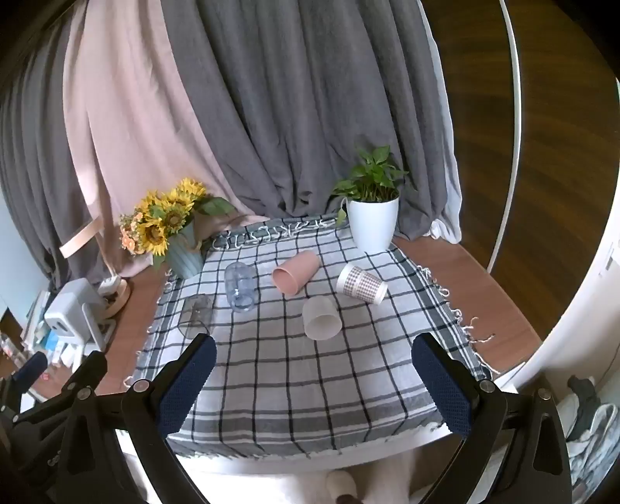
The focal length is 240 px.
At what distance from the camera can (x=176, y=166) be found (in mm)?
585

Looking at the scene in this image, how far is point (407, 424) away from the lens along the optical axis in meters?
0.306

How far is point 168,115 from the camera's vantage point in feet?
1.556

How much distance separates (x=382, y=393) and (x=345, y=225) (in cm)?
54.0

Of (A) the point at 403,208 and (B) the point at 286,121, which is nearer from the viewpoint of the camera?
(B) the point at 286,121

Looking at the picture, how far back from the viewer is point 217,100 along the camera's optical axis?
1.553 ft

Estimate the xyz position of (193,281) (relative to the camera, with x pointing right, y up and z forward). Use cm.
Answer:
(-35.3, -4.6, 63.9)

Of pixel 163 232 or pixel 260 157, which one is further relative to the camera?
pixel 260 157

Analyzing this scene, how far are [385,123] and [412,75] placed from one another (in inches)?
6.29

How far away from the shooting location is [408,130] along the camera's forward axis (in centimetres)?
49.0

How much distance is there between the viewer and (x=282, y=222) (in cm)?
76.1

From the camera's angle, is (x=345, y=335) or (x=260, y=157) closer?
(x=345, y=335)

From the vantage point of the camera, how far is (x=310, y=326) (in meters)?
0.424

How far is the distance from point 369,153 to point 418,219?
9.22 inches

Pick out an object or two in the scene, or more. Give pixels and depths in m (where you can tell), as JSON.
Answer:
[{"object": "dark clear square cup", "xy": [197, 315]}, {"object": "bluish clear cup", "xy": [239, 286]}, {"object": "frosted white cup", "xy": [321, 318], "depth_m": 0.421}, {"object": "sunflower vase", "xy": [186, 252], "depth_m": 0.611}, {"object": "white plant pot", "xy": [372, 227], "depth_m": 0.583}, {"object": "pink cup", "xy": [295, 270], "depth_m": 0.524}]

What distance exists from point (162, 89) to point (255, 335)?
0.716 m

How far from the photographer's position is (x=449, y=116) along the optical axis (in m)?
0.475

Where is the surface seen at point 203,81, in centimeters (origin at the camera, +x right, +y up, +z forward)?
(-29.3, 48.8, 44.1)
